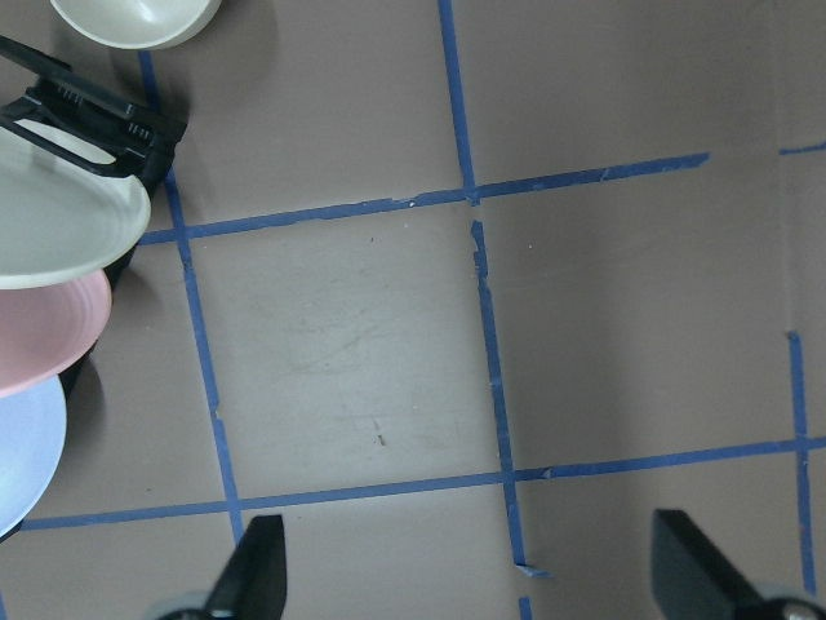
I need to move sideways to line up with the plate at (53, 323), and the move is 26 cm left.
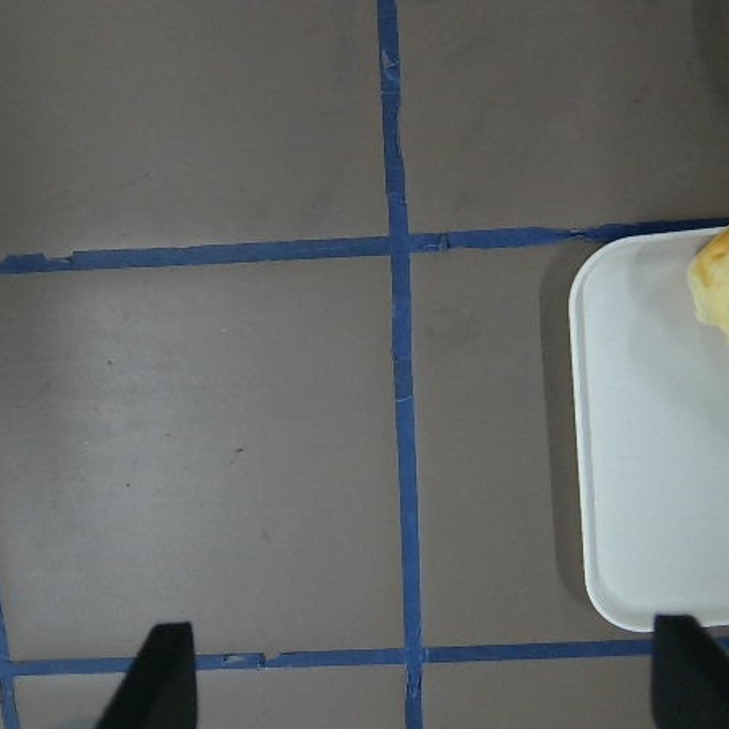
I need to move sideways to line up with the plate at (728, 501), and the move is 19 cm right.
